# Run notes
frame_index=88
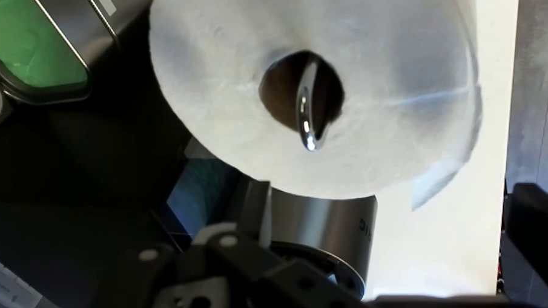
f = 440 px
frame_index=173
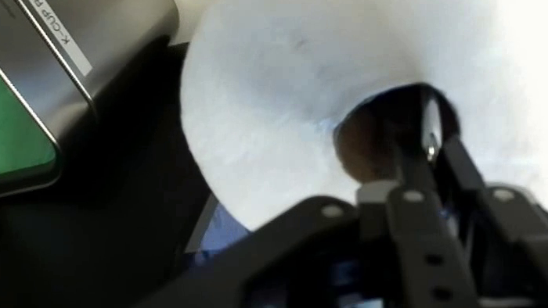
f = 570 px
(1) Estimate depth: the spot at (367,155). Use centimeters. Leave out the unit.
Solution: 18.6
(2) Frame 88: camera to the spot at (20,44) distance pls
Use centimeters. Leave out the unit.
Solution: 44.5
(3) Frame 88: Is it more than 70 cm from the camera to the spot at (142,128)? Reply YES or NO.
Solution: NO
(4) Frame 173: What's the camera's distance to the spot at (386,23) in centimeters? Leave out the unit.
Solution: 15.0
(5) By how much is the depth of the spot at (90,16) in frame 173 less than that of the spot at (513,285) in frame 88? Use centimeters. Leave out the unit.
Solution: 200.5
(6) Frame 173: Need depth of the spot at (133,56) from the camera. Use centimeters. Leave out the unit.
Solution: 47.5
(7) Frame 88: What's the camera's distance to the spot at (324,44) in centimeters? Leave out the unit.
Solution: 17.5
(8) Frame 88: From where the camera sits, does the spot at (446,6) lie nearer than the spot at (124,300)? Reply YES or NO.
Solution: NO
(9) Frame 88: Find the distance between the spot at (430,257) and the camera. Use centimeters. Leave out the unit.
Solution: 67.4
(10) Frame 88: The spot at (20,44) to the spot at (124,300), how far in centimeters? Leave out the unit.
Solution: 43.2
